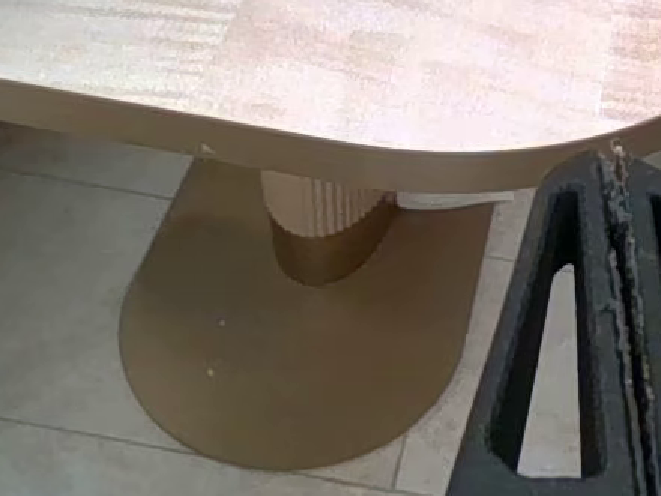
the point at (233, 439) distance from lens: 1.054 metres
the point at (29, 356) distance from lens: 1.127 metres
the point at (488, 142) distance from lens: 0.308 metres
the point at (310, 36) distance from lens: 0.343 metres
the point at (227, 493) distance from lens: 1.015 metres
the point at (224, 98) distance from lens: 0.325 metres
